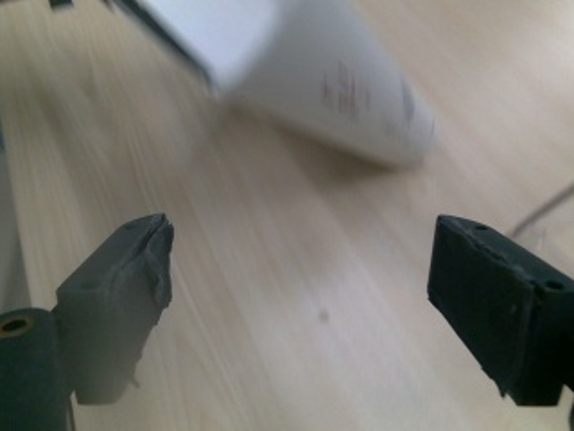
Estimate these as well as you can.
**In this photo, does the spot at (361, 273) lie less than 10 centimeters from the point the shot was taken from? Yes or no?**
No.

**Tell me if the spot at (99, 356) is farther away than the spot at (178, 171). Yes or no?**
No.

**Which object has the greater depth, the spot at (506, 101) or the spot at (440, 412)?**
The spot at (506, 101).

**Is the spot at (112, 329) nearer than 10 centimeters to the camera or not? Yes or no?**
Yes.

**How far into the scene is the spot at (330, 74), counting from the camera?**
Roughly 17.5 centimeters.

